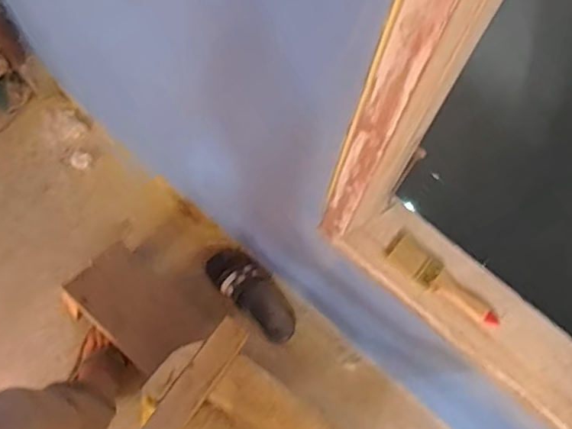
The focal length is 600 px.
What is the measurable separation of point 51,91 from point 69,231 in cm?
34.3

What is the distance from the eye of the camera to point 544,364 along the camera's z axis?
823 millimetres

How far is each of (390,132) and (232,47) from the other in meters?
0.576

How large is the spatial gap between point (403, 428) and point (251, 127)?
0.713 meters

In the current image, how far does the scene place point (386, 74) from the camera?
50.9cm

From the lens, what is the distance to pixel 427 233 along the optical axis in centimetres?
87.3

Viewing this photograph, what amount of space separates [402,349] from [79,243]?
0.763 metres

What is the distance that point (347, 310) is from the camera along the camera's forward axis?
117.0 cm

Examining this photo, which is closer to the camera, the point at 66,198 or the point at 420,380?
the point at 420,380

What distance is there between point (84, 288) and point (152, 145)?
1.024ft

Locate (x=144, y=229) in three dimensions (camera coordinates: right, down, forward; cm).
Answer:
(-33.1, 3.5, 139.6)

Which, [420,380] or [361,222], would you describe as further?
[420,380]

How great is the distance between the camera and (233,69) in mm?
1086

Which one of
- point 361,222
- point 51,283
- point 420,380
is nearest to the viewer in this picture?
point 361,222

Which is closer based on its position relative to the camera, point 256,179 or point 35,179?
point 256,179

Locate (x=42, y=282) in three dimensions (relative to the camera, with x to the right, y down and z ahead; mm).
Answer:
(-550, 154, 1341)

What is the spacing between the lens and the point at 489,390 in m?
0.909

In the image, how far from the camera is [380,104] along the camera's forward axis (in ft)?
1.804

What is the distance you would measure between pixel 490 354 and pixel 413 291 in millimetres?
137

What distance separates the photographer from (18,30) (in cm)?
120.8

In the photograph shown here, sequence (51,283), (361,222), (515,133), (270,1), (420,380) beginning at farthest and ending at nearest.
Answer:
1. (515,133)
2. (51,283)
3. (420,380)
4. (270,1)
5. (361,222)

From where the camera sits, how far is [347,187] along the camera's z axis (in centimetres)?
73.2

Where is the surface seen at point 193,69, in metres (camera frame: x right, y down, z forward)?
(-0.173, -0.270, 1.115)
